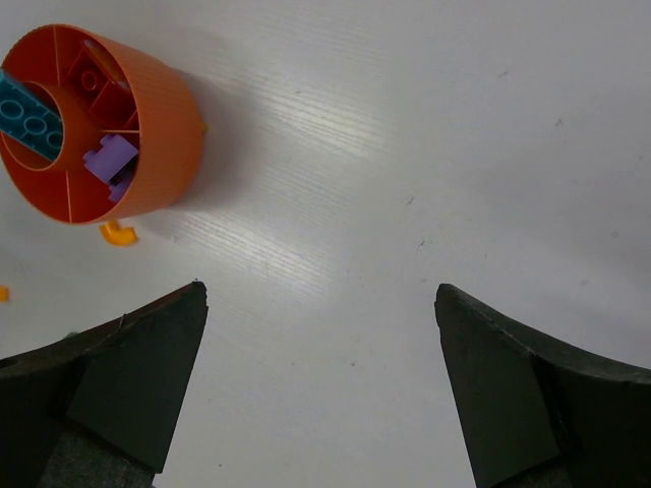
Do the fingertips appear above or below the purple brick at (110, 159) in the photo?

below

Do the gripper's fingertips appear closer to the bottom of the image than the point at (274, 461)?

no

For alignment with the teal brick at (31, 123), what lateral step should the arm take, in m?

left 0.209 m

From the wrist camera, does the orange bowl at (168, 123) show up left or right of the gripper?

left

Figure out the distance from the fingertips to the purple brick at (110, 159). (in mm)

206 mm

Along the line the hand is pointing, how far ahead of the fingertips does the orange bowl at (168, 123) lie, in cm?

18.5 cm

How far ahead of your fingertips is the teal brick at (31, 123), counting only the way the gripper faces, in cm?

15.9 cm

